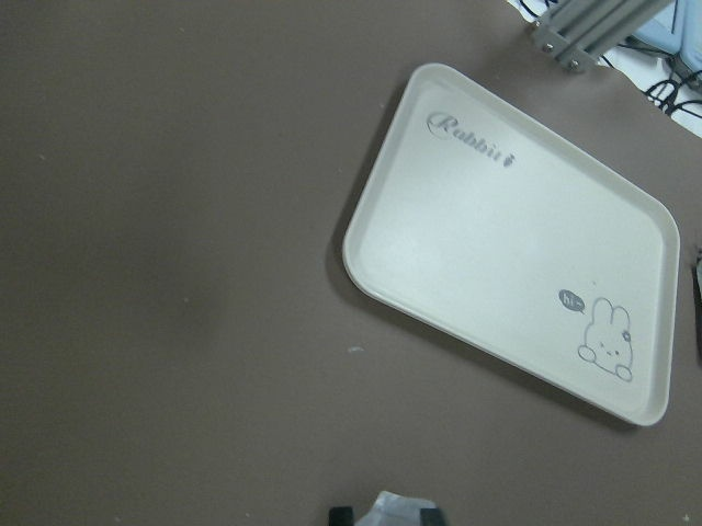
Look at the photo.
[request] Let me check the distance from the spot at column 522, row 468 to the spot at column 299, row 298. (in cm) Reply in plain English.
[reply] Measured point to point, the spot at column 522, row 468 and the spot at column 299, row 298 are 20.0 centimeters apart.
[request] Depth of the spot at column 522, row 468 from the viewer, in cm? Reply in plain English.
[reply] Seen from the camera, the spot at column 522, row 468 lies at a depth of 36.2 centimeters.
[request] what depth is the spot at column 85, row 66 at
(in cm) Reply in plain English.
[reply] The camera is separated from the spot at column 85, row 66 by 32.1 centimeters.
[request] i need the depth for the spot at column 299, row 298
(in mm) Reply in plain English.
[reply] The depth of the spot at column 299, row 298 is 333 millimeters.
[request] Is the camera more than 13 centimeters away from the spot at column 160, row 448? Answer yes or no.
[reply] yes
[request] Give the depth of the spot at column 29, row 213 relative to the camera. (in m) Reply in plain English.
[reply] From where the picture was taken, the spot at column 29, row 213 is about 0.285 meters away.
